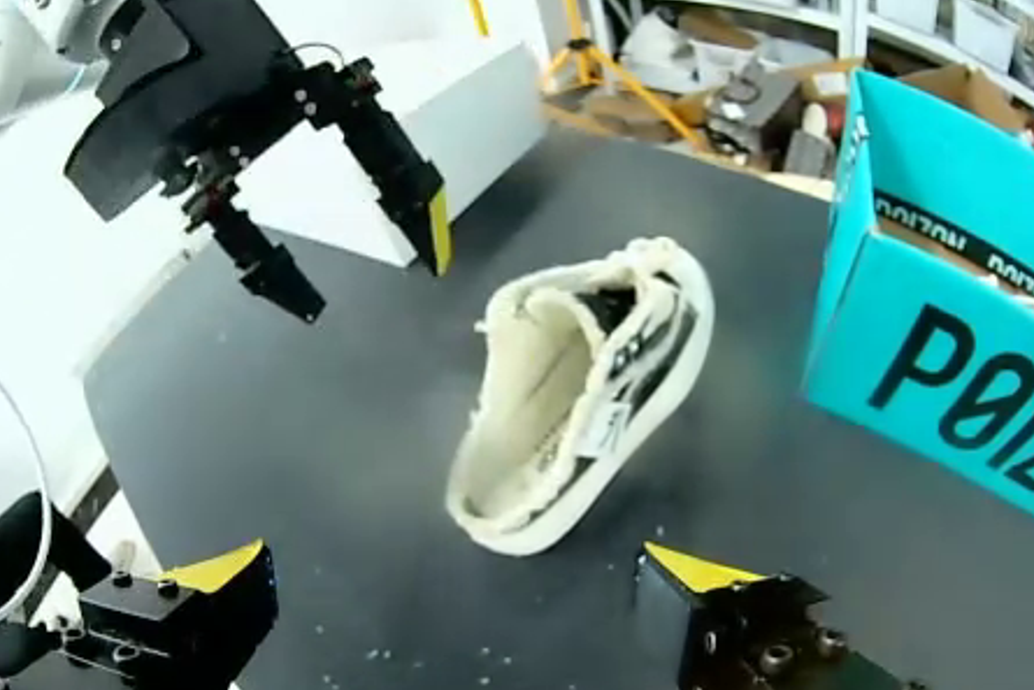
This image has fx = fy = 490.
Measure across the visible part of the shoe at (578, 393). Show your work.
Actual size ≈ 12.5 cm
Edge pixels: (487, 314), (637, 445)
Size in the image = √((637 − 487)² + (445 − 314)²) = 199 px
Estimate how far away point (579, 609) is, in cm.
26.6
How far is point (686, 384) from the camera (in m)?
0.316
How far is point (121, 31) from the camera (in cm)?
12.4
